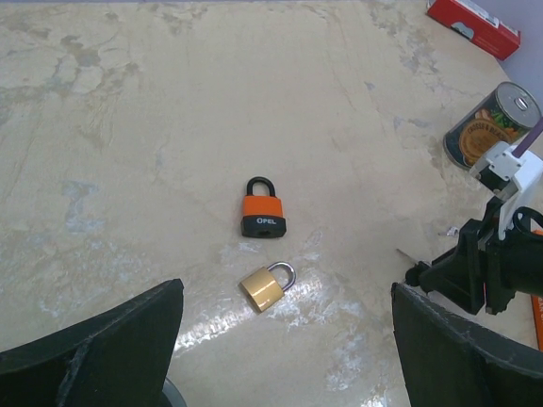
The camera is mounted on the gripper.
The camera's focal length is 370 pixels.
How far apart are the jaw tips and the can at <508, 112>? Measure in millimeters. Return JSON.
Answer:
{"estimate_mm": 445}
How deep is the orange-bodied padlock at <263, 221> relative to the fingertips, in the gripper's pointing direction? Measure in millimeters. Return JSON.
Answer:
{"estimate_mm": 178}
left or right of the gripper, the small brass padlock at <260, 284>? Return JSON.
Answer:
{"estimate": "left"}
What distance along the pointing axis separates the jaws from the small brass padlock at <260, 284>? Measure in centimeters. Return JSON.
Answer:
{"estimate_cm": 12.1}
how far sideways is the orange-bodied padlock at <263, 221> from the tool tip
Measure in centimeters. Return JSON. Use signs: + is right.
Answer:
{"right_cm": -3.4}
